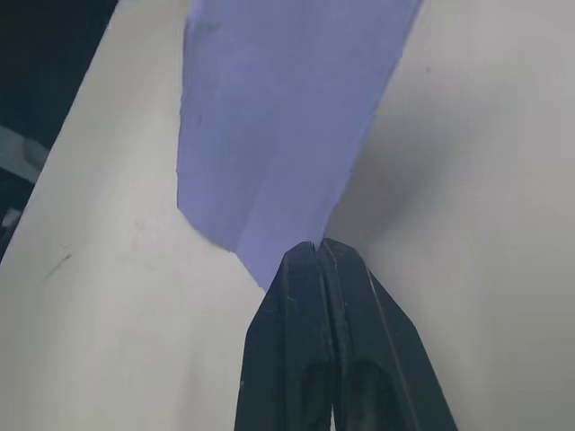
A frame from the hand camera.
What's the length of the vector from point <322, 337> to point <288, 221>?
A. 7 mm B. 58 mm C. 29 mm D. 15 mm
B
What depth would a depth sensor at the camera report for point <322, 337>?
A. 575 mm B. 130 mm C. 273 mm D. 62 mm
D
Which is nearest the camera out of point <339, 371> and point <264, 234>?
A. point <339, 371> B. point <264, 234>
A
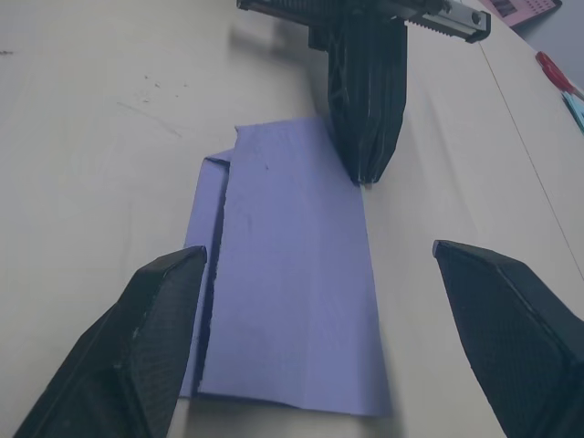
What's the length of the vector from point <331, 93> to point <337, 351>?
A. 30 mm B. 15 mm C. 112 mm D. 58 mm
C
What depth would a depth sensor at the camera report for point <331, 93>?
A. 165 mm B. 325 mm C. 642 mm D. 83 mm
A
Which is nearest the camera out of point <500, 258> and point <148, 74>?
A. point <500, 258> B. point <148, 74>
A
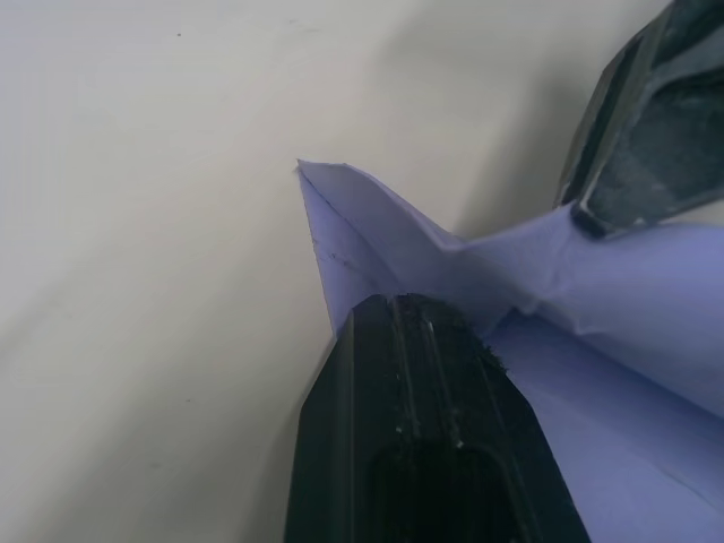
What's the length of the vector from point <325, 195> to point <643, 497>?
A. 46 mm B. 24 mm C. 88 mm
C
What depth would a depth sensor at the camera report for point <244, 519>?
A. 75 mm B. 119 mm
A
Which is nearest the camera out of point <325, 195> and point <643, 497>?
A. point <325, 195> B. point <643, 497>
B
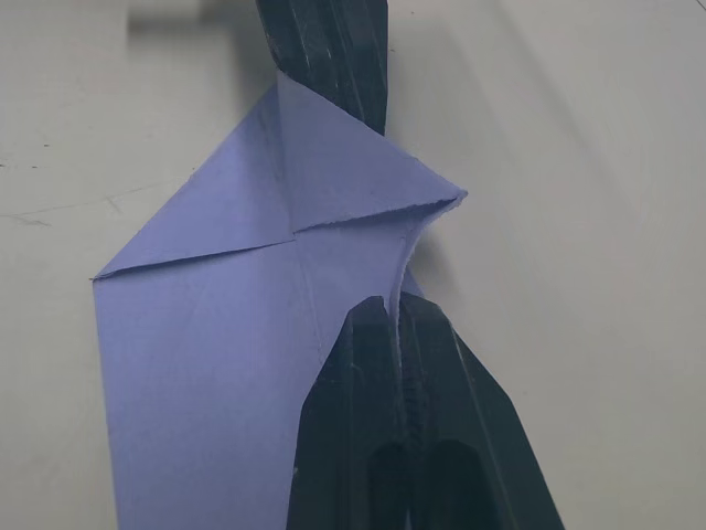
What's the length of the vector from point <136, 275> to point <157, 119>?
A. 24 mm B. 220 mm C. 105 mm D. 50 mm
D
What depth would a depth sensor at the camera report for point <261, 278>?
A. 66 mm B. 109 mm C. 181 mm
B
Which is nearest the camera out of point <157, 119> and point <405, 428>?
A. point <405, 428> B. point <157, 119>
A
